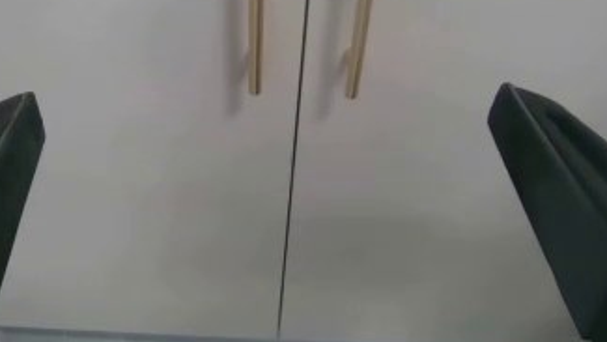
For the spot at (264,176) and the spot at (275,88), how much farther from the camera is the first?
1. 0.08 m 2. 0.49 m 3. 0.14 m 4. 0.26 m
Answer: 1.
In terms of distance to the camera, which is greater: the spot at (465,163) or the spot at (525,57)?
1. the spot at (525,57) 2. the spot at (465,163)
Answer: 2.
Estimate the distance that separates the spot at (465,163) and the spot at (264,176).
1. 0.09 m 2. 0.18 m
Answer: 2.
